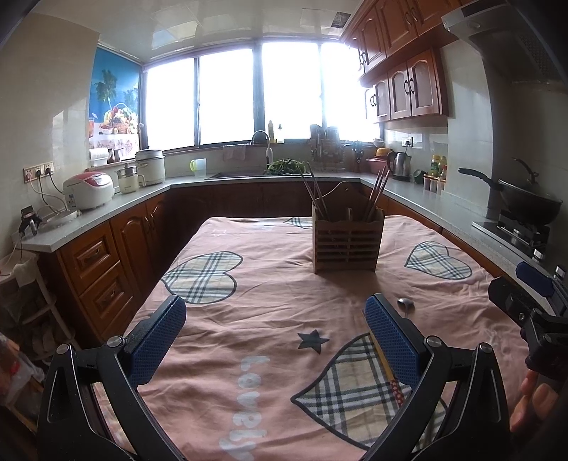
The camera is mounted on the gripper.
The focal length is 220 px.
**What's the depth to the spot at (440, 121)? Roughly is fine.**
about 0.9 metres

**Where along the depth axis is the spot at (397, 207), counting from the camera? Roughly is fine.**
about 1.0 metres

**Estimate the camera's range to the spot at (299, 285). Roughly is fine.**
about 0.4 metres

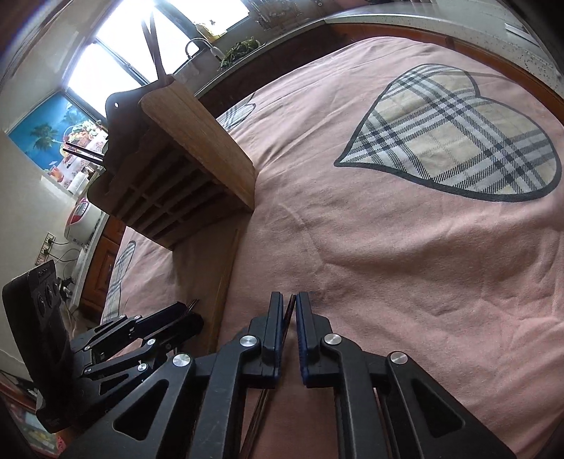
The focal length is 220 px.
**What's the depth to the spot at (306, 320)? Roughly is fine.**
about 0.1 metres

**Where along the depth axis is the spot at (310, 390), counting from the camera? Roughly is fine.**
about 0.1 metres

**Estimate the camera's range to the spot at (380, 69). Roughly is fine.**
about 0.2 metres

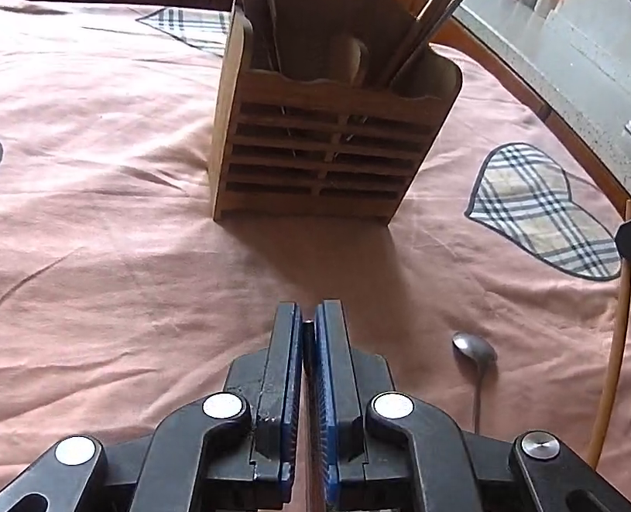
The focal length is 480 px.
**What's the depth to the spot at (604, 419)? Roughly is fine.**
about 0.2 metres

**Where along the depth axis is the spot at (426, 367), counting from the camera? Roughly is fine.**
about 0.3 metres

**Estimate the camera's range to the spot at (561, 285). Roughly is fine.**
about 0.4 metres

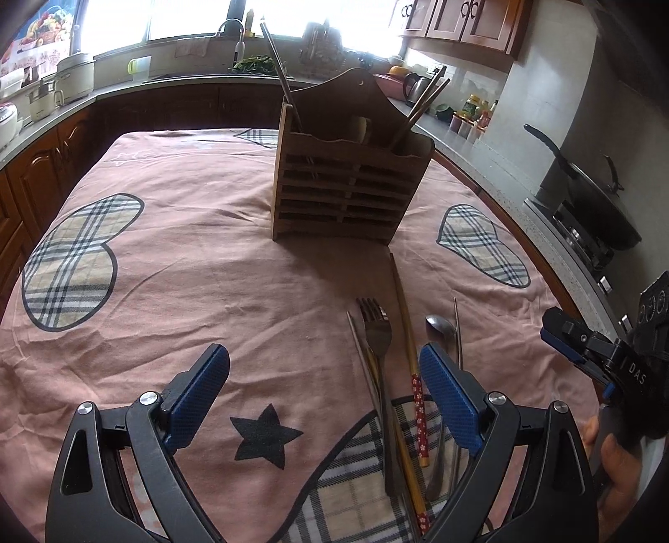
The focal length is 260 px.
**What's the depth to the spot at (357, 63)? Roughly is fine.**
about 1.2 metres

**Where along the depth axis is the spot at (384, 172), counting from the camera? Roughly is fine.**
about 0.2 metres

